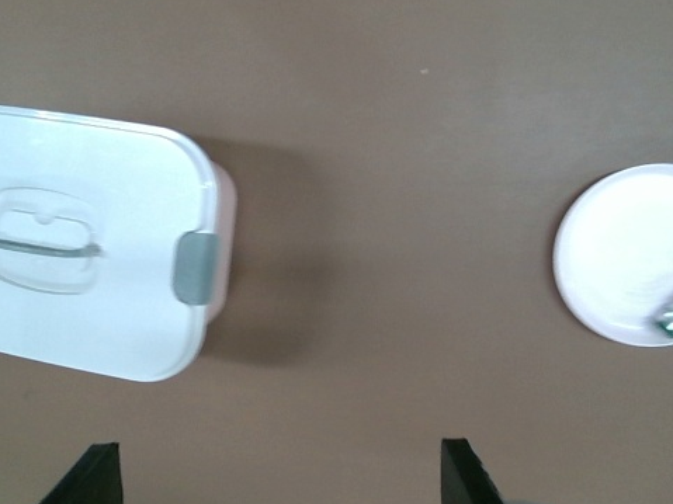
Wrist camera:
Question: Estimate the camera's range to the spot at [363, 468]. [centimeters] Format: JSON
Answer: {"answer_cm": 64.2}

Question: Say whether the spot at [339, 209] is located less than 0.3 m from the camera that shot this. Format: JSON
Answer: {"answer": false}

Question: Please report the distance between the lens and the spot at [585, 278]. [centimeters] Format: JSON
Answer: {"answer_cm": 57.7}

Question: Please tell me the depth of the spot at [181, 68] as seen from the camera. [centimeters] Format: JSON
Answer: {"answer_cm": 62.1}

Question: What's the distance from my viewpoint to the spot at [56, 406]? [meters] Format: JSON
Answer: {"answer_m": 0.696}

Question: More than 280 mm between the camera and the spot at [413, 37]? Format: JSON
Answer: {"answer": true}

